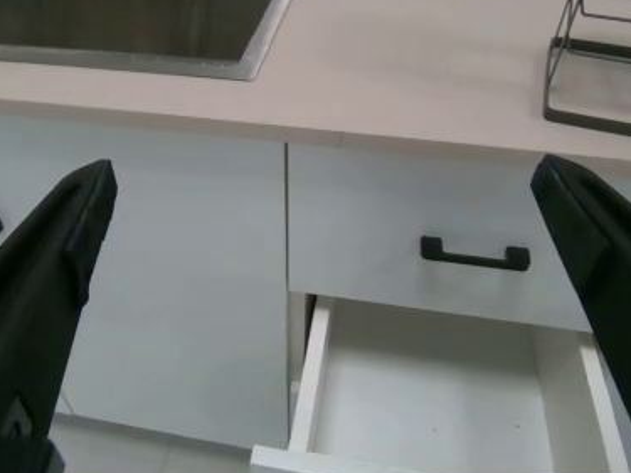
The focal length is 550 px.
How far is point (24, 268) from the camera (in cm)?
9.4
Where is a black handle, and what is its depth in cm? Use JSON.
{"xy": [517, 255], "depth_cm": 52.7}
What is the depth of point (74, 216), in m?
0.106
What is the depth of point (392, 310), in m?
0.818
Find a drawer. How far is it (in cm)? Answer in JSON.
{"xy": [446, 396], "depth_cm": 72.8}
